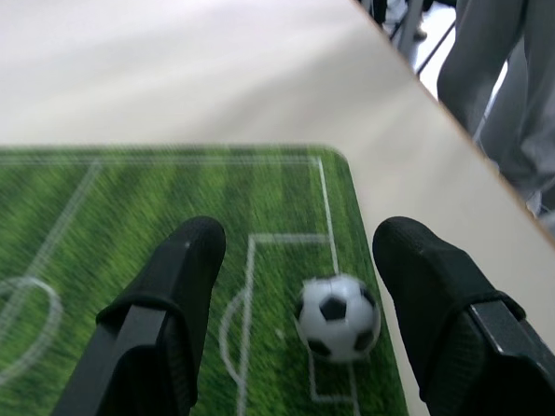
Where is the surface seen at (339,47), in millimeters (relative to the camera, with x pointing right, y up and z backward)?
(49, 129, -296)

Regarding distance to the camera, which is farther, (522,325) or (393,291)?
(393,291)

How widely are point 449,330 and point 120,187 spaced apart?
15.1cm

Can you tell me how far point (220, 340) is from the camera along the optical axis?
0.112 metres

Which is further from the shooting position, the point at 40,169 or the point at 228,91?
the point at 228,91

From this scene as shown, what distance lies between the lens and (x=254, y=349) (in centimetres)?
10.9

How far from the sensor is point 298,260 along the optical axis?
5.26 inches

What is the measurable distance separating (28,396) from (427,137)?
0.201 metres

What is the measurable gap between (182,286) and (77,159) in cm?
15.1

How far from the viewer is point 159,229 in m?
0.149

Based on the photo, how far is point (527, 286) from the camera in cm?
12.4

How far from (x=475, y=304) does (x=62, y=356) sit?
0.114 meters

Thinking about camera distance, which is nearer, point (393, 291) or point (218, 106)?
point (393, 291)

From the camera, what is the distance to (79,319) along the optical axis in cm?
11.9

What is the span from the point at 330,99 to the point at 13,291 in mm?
191

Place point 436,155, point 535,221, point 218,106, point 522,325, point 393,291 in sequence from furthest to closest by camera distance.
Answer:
point 218,106 → point 436,155 → point 535,221 → point 393,291 → point 522,325

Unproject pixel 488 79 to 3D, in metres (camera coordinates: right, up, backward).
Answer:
(0.525, 0.320, -0.916)

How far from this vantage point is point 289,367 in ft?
0.344

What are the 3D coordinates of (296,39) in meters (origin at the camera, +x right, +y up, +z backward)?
(0.016, 0.142, -0.311)

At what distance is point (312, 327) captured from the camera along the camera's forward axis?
0.100 metres

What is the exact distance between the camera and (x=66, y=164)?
0.187m

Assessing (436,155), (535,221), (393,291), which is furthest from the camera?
(436,155)
